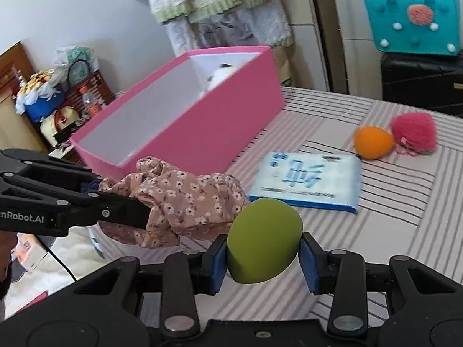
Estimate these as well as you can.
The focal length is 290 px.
> Must the orange sponge go left or right to be in the horizontal centre of the picture?
left
> Quick check: is the green ball less than 2 cm wide? Yes or no?
No.
> Looking through the camera, how would the green ball near (265, 233) have to move, left/right, up/down and forward/back, to end up at the orange sponge near (371, 141)? Measure in centimeters.
right 13.0, then up 6.9, then forward 19.2
> What is the camera-frame offset (left/right, up/down, forward/back) of the pink floral cloth near (197, 207) relative to the orange sponge near (371, 141)? Measure in centimeters.
left 17.1, then down 6.1, then back 15.0
> i need to know: does the pink-rimmed box near (194, 138) go farther from the camera or closer to the camera when it's moved to the green ball?
closer
> Measured from the pink floral cloth near (197, 207), is the pink-rimmed box near (194, 138) up or down in the camera frame?
up
